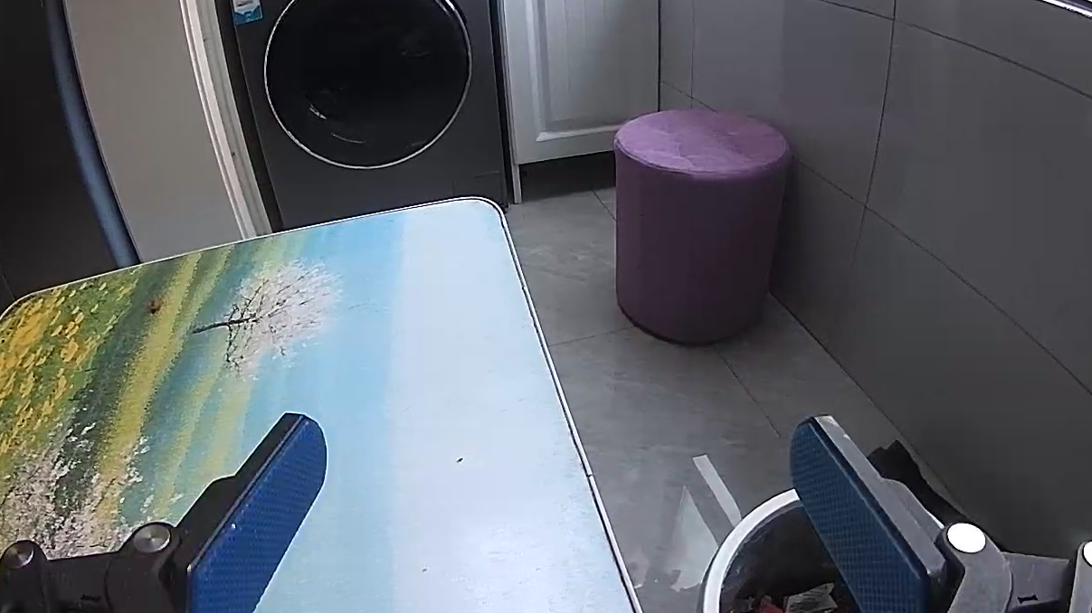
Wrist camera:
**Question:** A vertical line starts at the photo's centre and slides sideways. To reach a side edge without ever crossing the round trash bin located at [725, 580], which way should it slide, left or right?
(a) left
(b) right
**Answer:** a

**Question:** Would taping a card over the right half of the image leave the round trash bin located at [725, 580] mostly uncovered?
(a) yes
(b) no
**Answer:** b

